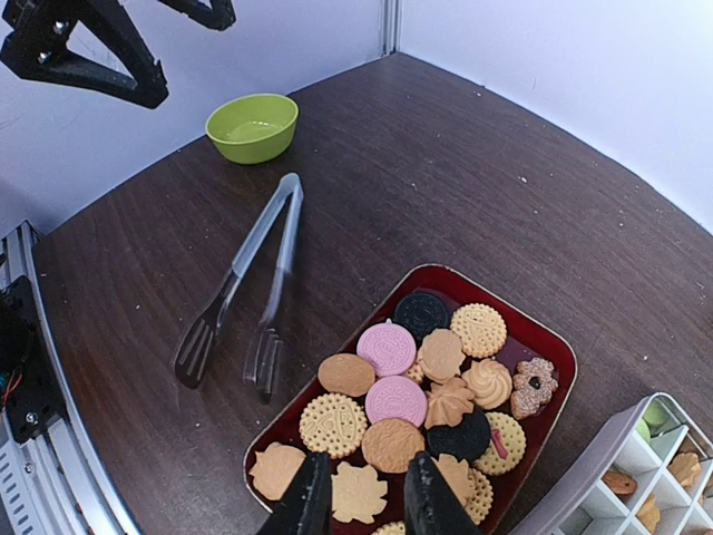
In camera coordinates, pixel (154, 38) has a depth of 380 millimeters.
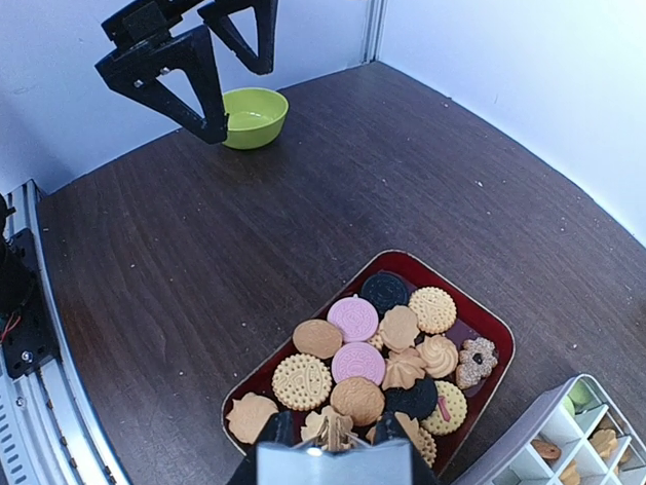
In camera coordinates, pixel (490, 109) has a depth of 573 millimeters.
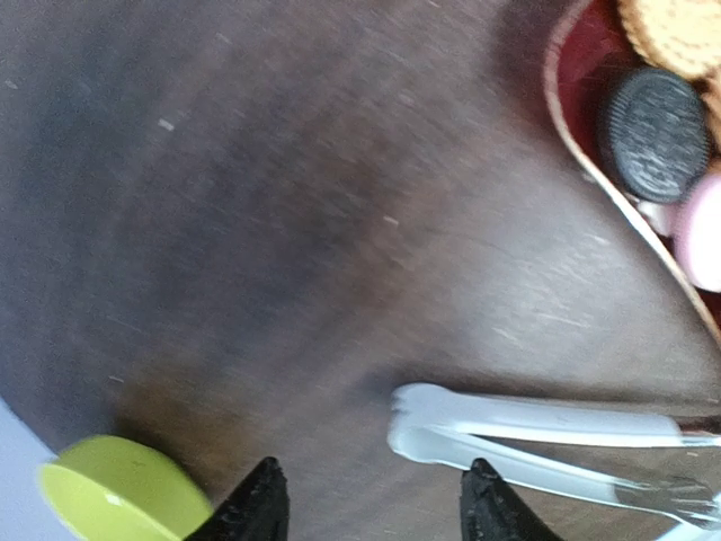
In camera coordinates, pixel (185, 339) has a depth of 151 millimeters.
